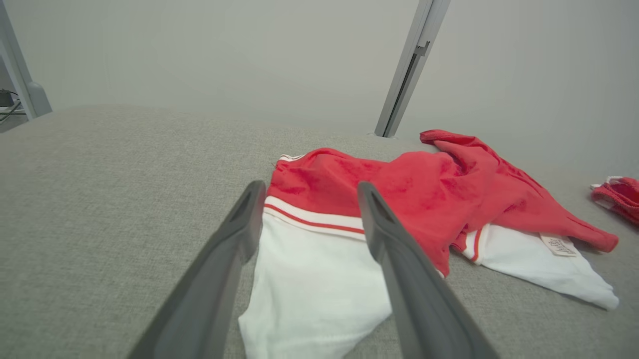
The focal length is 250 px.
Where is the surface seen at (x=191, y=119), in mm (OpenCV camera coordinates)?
(-192, -79, 367)

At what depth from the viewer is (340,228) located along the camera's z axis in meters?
0.193

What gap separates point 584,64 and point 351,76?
626 millimetres

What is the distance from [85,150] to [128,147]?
0.136 feet

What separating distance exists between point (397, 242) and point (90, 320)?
17.5 cm

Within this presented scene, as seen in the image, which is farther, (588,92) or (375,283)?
(588,92)

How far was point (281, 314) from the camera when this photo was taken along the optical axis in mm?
148

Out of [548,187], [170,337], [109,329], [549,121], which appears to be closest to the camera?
[170,337]

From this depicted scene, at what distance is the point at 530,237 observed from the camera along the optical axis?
0.803 ft

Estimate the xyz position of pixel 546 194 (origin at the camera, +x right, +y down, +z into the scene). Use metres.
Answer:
(0.302, 0.031, 0.312)

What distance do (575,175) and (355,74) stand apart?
510 mm

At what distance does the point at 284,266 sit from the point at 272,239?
0.082 feet

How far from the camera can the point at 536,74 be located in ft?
2.065

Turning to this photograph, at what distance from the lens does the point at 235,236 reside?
7.5cm

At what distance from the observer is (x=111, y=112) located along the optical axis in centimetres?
35.1

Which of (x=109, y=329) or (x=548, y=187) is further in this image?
(x=548, y=187)

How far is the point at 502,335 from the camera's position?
165 mm

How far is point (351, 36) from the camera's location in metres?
0.588

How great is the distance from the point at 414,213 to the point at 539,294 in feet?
0.401

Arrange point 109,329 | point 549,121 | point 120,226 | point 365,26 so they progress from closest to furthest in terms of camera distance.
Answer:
point 109,329
point 120,226
point 365,26
point 549,121

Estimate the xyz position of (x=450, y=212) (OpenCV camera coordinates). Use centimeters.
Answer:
(11.8, 3.7, 21.7)

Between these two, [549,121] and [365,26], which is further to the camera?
[549,121]

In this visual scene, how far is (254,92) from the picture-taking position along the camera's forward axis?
666mm
